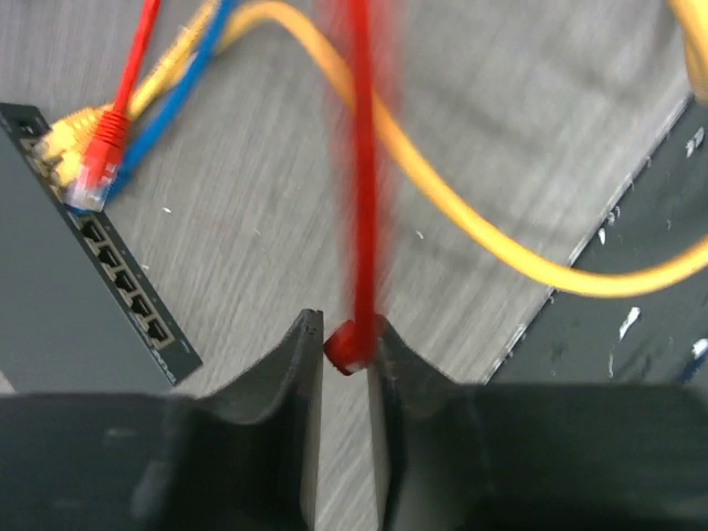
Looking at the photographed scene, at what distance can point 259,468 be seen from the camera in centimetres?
5.4

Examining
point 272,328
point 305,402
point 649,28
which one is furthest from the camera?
point 272,328

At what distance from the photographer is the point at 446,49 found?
0.536ft

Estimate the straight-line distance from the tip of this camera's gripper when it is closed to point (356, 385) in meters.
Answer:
0.07

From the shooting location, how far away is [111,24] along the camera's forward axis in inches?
7.72

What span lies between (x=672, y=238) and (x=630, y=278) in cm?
4.9

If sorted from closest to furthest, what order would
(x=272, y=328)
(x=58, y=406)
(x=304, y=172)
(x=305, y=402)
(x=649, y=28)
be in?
(x=58, y=406)
(x=305, y=402)
(x=649, y=28)
(x=304, y=172)
(x=272, y=328)

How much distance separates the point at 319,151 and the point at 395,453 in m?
0.15

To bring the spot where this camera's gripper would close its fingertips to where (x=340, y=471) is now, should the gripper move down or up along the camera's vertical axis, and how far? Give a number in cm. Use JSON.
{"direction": "down", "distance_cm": 8.8}

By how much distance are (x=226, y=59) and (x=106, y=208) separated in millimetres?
100

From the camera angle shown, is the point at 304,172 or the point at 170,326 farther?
the point at 170,326

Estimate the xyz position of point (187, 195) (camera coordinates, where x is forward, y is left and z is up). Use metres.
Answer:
(0.208, 0.081, 0.035)

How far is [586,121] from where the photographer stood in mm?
158

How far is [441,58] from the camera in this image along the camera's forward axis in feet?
0.54

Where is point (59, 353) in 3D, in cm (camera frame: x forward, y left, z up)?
(22.2, 15.3, -4.4)

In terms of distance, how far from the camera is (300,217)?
0.642 ft

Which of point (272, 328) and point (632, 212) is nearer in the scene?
point (632, 212)

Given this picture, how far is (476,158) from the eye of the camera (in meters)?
0.17

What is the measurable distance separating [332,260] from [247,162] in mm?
59

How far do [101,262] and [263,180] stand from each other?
8.9 cm

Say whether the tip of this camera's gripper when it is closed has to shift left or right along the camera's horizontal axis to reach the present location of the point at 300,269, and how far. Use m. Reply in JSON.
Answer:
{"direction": "left", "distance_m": 0.022}

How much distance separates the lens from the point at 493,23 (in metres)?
0.16

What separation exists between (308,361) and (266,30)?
0.482ft

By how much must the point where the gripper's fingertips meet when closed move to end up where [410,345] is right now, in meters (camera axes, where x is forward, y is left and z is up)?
(0.048, -0.029, -0.017)

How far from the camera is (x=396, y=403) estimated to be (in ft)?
0.23

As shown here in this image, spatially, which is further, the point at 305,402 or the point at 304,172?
the point at 304,172

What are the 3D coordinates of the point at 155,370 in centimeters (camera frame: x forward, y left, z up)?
(20.8, 9.6, -4.9)
